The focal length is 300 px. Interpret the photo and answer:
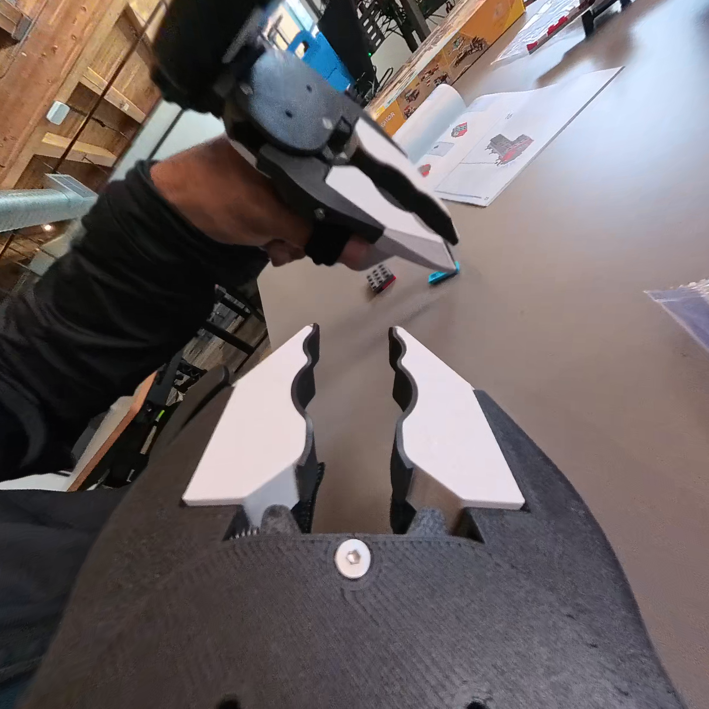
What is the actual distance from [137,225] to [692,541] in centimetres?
29.3

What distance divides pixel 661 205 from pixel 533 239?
57 mm

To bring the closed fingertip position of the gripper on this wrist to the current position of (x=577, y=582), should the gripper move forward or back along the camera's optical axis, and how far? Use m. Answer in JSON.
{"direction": "back", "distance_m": 0.101}

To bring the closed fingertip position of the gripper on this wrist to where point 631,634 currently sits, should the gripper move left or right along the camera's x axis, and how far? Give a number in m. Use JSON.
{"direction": "right", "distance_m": 0.045}

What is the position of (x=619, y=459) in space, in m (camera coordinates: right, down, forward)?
(0.096, 0.038, 0.107)

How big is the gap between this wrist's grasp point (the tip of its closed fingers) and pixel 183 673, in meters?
0.129

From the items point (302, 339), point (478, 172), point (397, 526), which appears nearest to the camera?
point (302, 339)

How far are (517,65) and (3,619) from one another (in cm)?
62.7

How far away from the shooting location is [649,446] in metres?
0.104

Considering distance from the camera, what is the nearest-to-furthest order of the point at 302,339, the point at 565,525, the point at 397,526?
the point at 565,525
the point at 302,339
the point at 397,526

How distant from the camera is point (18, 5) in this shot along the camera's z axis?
2862mm

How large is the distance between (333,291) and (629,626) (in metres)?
0.348

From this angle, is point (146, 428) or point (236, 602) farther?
point (146, 428)

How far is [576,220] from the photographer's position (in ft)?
0.570

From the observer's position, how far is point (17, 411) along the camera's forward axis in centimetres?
24.6

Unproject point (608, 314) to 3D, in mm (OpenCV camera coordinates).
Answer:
(116, -18, 135)

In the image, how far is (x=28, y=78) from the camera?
10.318ft

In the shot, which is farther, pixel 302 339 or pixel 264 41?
pixel 264 41

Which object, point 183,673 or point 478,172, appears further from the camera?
point 478,172

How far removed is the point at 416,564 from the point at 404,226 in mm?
167

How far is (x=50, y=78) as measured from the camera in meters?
3.192

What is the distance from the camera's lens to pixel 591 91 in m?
0.223

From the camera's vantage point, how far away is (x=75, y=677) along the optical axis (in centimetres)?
4.1

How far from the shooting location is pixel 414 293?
24.7 cm

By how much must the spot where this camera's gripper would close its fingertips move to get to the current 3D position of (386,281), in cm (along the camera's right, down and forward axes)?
(3.1, -5.4, 12.6)

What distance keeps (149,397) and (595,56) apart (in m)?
1.797

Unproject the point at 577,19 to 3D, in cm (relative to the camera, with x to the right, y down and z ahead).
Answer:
(22.1, -33.1, 29.4)
